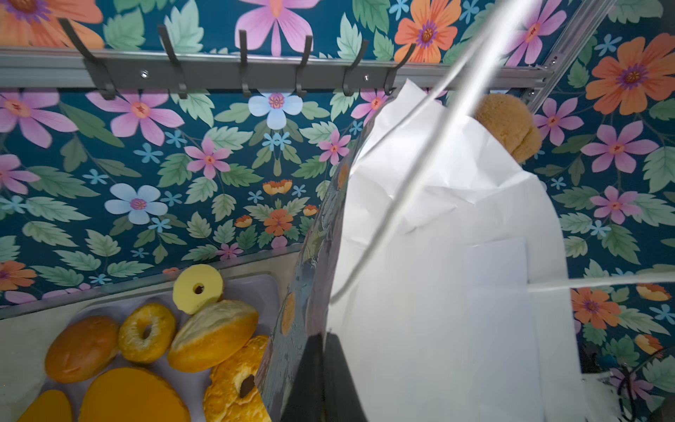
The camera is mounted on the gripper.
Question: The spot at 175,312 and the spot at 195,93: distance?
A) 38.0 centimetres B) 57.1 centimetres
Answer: A

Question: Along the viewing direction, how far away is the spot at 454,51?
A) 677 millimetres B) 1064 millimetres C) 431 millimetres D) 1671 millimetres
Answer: C

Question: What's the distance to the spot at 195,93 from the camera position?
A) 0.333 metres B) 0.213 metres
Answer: A

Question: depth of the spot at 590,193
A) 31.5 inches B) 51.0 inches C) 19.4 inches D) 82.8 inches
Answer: C

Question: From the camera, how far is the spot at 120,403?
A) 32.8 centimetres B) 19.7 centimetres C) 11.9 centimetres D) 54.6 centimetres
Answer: A

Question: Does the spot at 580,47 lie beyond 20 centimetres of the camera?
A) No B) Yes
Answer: B

